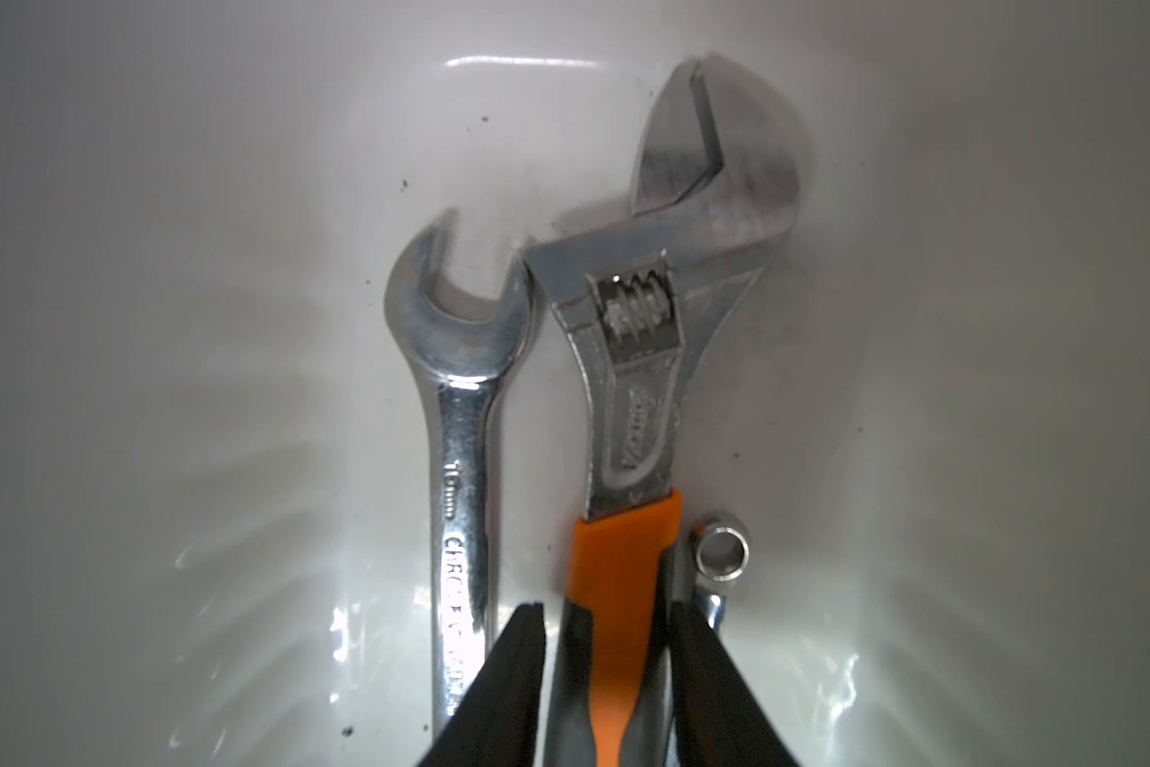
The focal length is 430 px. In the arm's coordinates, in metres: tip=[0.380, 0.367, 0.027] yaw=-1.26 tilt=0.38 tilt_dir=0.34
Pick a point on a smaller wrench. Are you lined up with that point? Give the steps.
Smaller wrench: at (721, 551)
Going straight down, the gripper lands at: (599, 627)
Error right in the image ≈ 0.031 m
Error up in the image ≈ 0.010 m
Image right, in the arm's axes = (cos(yaw), sin(yaw)) = (cos(-1.26), sin(-1.26)) = (0.306, -0.952)
Image up, in the arm's axes = (-sin(yaw), cos(yaw)) = (0.952, 0.306)
Move = error right × image right + error up × image up = 0.031 × (0.306, -0.952) + 0.010 × (0.952, 0.306) = (0.019, -0.026) m
Goal = tip + move = (0.380, 0.367) + (0.019, -0.026) = (0.399, 0.341) m
Length of the move = √(0.019² + (-0.026)²) = 0.032 m
Lined up (within 0.02 m)? 0.032 ≥ 0.02, so no
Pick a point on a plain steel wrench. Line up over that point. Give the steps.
Plain steel wrench: at (463, 464)
Going straight down, the gripper lands at: (599, 627)
Error right in the image ≈ -0.032 m
Error up in the image ≈ 0.032 m
Image right, in the arm's axes = (cos(yaw), sin(yaw)) = (cos(-1.26), sin(-1.26)) = (0.306, -0.952)
Image up, in the arm's axes = (-sin(yaw), cos(yaw)) = (0.952, 0.306)
Move = error right × image right + error up × image up = -0.032 × (0.306, -0.952) + 0.032 × (0.952, 0.306) = (0.021, 0.040) m
Goal = tip + move = (0.380, 0.367) + (0.021, 0.040) = (0.401, 0.407) m
Length of the move = √(0.021² + 0.040²) = 0.045 m
Lined up to begin with (within 0.02 m)? 0.045 ≥ 0.02, so no
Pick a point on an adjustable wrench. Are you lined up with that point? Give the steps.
Adjustable wrench: at (639, 404)
Going straight down, the gripper lands at: (599, 627)
Error right in the image ≈ 0.009 m
Error up in the image ≈ 0.047 m
Image right, in the arm's axes = (cos(yaw), sin(yaw)) = (cos(-1.26), sin(-1.26)) = (0.306, -0.952)
Image up, in the arm's axes = (-sin(yaw), cos(yaw)) = (0.952, 0.306)
Move = error right × image right + error up × image up = 0.009 × (0.306, -0.952) + 0.047 × (0.952, 0.306) = (0.047, 0.006) m
Goal = tip + move = (0.380, 0.367) + (0.047, 0.006) = (0.427, 0.373) m
Length of the move = √(0.047² + 0.006²) = 0.047 m
Lined up (within 0.02 m)? 0.047 ≥ 0.02, so no
